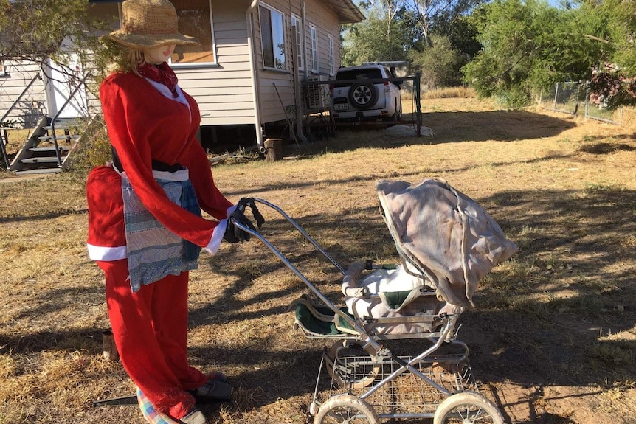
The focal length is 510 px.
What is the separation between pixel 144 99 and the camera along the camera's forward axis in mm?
2236

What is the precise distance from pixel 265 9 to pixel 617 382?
427 inches

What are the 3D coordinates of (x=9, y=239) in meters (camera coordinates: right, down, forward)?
(-3.59, 0.32, 5.89)

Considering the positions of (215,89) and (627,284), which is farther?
(215,89)

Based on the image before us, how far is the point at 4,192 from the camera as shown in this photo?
842 cm

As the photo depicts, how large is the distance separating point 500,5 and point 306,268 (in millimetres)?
7550

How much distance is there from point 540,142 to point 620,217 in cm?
685

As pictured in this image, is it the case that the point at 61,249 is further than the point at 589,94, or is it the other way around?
the point at 589,94

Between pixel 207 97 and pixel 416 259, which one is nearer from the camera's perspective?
pixel 416 259

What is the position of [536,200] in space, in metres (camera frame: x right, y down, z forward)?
(2.90, -0.15, 6.72)

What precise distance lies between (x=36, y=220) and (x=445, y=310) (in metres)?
6.09

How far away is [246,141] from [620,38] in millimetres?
8544

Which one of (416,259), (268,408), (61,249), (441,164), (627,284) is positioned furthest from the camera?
(441,164)

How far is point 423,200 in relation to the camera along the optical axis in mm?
2377

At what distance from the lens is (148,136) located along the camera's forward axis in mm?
2266

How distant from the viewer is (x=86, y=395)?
2.92 m

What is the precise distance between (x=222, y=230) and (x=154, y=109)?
0.62m

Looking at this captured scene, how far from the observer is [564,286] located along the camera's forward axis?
416cm

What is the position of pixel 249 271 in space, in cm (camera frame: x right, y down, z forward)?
(-64, 56, 471)

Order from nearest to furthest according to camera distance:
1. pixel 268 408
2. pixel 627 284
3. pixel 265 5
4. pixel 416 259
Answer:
1. pixel 416 259
2. pixel 268 408
3. pixel 627 284
4. pixel 265 5

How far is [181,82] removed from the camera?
35.6 feet

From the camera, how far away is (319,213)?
6.49m

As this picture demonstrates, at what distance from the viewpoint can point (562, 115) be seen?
1873 cm
